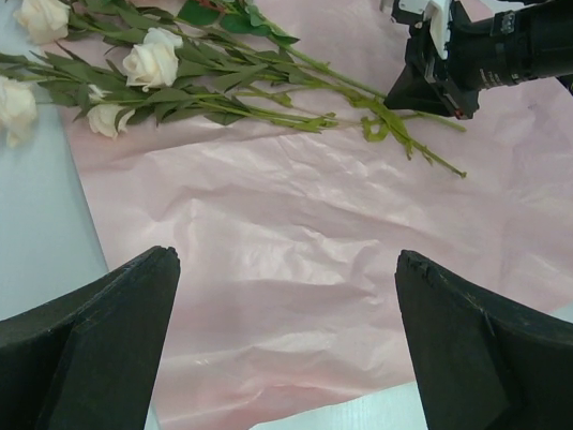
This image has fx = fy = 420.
**Question:** Using camera axes x right, y down, z forward, what displacement in cm would take the gripper's fingertips to the small cream rose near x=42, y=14?
**Answer:** (-20.5, -17.7, 19.3)

